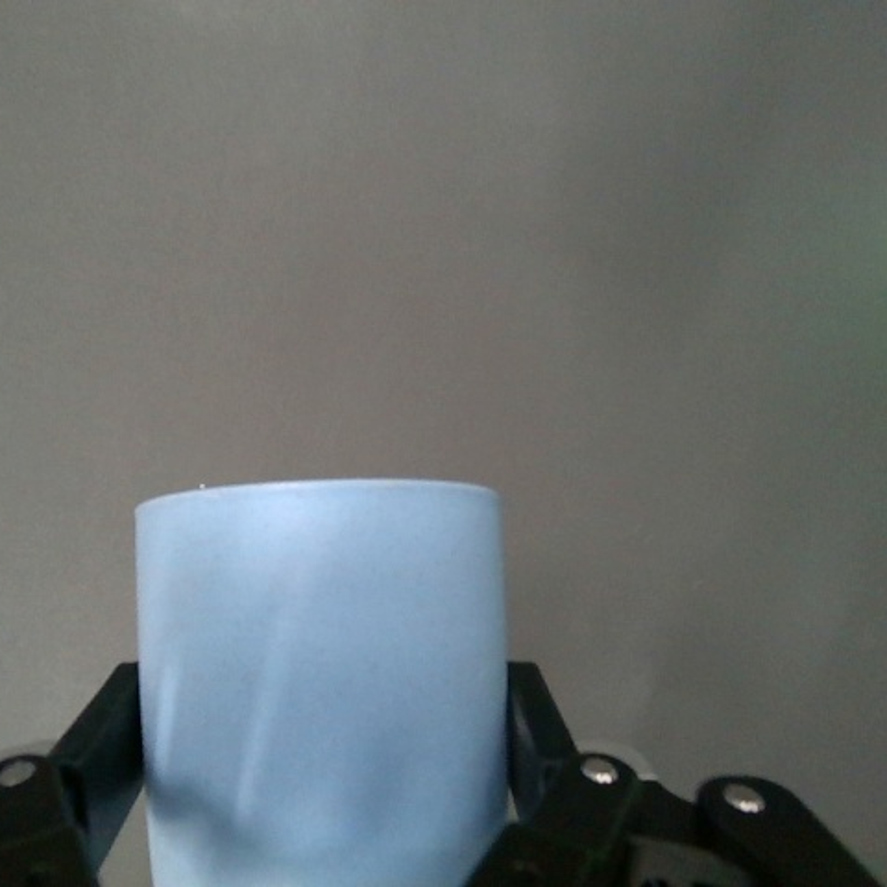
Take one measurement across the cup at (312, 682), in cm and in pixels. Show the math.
Physical size ≈ 6.9 cm
Edge pixels: (141, 682), (505, 682)
Size in the image = 505 − 141 = 364 px
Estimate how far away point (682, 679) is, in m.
0.51
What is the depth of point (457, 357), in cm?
47.1
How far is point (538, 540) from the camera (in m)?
0.49
